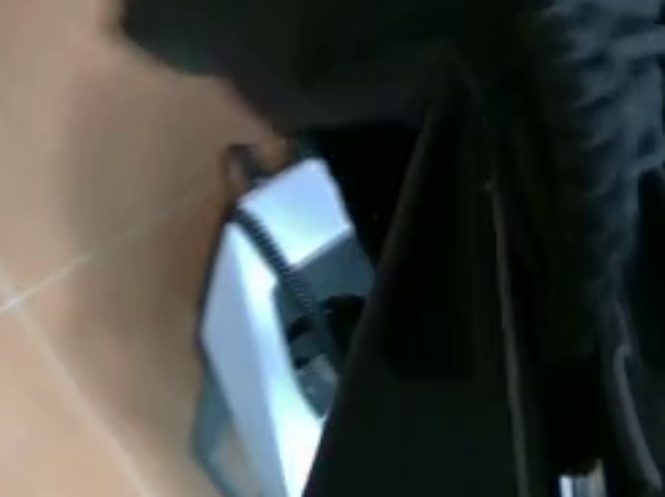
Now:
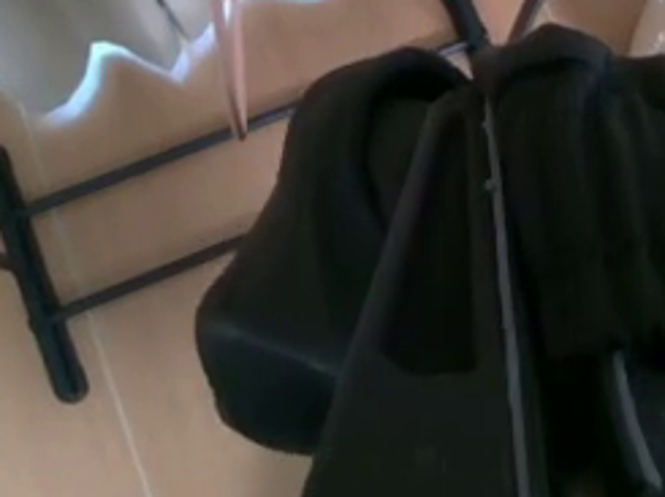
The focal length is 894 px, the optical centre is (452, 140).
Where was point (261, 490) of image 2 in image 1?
[78, 175]
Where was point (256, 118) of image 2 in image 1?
out of view
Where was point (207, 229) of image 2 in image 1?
out of view
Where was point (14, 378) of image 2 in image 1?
out of view
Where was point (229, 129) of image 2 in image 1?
out of view
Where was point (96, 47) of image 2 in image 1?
out of view
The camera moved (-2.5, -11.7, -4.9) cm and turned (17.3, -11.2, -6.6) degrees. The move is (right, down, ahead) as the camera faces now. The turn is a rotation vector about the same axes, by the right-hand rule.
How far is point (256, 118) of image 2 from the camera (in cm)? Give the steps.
In image 1: out of view, so can't triangulate
Estimated depth ≈ 139.2 cm
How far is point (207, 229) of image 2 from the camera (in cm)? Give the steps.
In image 1: out of view, so can't triangulate
Estimated depth ≈ 135.3 cm
